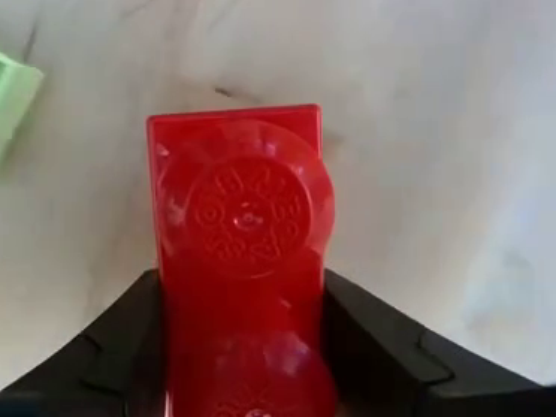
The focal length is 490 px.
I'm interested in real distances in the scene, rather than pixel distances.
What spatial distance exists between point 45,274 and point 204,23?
7.2 cm

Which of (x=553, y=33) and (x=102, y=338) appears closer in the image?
(x=102, y=338)

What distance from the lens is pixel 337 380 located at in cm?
8.8

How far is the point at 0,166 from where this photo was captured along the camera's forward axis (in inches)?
4.29

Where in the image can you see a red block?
(239, 284)

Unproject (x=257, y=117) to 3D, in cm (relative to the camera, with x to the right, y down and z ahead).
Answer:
(-0.4, -1.5, 7.9)

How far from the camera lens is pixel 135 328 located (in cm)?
7.4

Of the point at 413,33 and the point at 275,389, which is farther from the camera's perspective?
the point at 413,33

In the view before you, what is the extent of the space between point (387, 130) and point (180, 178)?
69 millimetres

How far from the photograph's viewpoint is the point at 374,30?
0.119 m

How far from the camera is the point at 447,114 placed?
0.126 meters

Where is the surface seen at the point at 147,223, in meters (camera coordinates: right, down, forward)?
(-0.032, 0.004, 0.117)

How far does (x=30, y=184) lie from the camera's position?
0.111 meters

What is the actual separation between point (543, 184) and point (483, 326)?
0.039m

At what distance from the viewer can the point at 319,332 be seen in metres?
0.091

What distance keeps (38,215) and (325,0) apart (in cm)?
8.6

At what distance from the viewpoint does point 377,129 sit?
12.3cm
